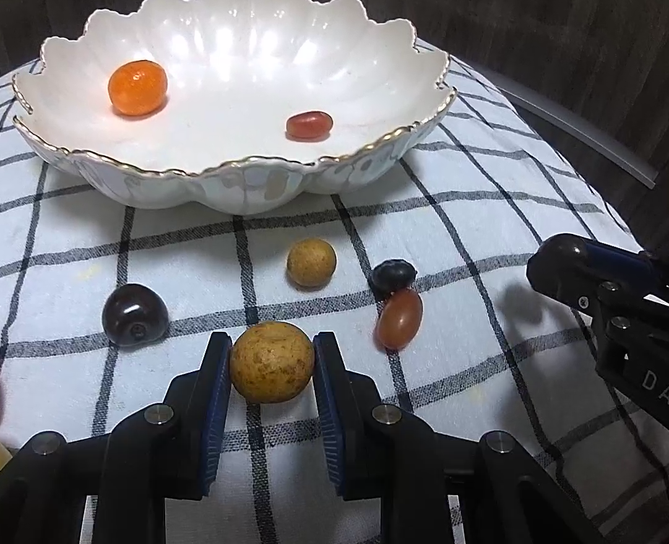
[request] Give the depth of the spot at pixel column 106, row 296 relative to the camera. I need it in cm.
[reply] Around 15.6 centimeters.
[request] I'm wondering how far the spot at pixel column 10, row 402 is from the spot at pixel column 59, row 317. I need it in cm.
[reply] About 4.9 centimeters apart.
[request] What is the depth value of the spot at pixel column 371, row 99 in cm?
[reply] 26.4 centimeters, roughly.
[request] What's the distance to the spot at pixel column 202, row 138 from the camera position in cm?
[reply] About 22.3 centimeters.
[request] What distance is the spot at pixel column 197, row 466 from the camera at in cm?
[reply] Close to 6.4 centimeters.
[request] What's the z-distance of the spot at pixel column 59, row 317 from the camera in cm?
[reply] The camera is 14.3 centimeters from the spot at pixel column 59, row 317.
[request] Need to know the nearer one: the spot at pixel column 10, row 402 or the spot at pixel column 510, row 338.
[reply] The spot at pixel column 10, row 402, I think.
